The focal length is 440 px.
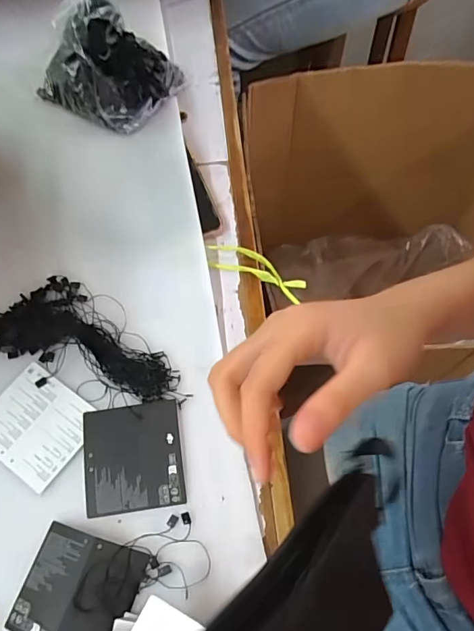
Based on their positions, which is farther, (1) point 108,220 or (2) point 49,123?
(2) point 49,123

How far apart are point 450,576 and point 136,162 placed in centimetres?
52.1

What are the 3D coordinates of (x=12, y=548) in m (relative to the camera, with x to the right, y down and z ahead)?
(-0.198, 0.205, 0.352)

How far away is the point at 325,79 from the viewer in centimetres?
89.8

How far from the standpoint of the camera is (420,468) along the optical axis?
392mm

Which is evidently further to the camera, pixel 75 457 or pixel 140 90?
pixel 140 90

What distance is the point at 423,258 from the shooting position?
105.6cm

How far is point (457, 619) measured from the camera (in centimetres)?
30.8

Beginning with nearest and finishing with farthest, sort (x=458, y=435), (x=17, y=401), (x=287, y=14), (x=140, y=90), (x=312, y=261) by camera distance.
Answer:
(x=458, y=435) < (x=17, y=401) < (x=140, y=90) < (x=287, y=14) < (x=312, y=261)

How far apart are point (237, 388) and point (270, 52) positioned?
0.90 metres

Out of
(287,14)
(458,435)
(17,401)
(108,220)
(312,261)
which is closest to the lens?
(458,435)

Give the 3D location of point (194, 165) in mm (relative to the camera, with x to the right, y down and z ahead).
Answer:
(-50, -166, 555)

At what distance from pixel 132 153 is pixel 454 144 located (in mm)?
871

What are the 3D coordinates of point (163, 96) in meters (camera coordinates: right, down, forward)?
(-0.089, -0.252, 0.589)

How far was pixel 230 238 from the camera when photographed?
513 millimetres

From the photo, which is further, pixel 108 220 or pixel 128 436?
pixel 108 220

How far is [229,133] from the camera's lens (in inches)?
24.31

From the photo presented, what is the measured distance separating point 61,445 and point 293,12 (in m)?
0.84

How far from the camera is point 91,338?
0.45 m

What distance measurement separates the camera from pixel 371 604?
201mm

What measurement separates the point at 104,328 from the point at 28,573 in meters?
0.24

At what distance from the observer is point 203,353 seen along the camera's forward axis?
17.16 inches

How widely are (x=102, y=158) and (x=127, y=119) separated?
5.2 centimetres
